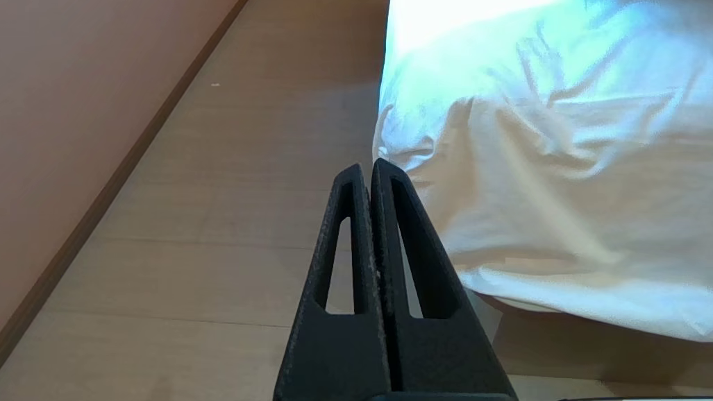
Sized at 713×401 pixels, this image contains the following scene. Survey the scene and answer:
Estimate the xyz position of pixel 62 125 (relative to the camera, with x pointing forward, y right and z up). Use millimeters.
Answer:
(881, -598, 153)

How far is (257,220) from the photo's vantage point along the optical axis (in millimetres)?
1017

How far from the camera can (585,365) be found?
751 millimetres

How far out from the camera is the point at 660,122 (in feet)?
1.36

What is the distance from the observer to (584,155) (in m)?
0.43

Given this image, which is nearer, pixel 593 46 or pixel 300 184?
pixel 593 46

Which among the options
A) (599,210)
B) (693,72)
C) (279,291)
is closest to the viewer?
(693,72)

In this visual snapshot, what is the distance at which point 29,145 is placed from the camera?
797mm

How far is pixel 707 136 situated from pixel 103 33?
1.11m

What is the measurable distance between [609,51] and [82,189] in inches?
39.13

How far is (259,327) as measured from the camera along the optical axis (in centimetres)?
83.3

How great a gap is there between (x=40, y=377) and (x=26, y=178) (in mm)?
357

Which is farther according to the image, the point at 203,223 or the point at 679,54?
the point at 203,223

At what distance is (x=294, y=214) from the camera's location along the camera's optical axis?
3.403 feet

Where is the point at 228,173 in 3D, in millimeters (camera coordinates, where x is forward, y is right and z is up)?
(1123, -322, 67)

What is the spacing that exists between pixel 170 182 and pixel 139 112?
22.9 cm

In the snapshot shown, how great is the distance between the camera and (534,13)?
47.0cm
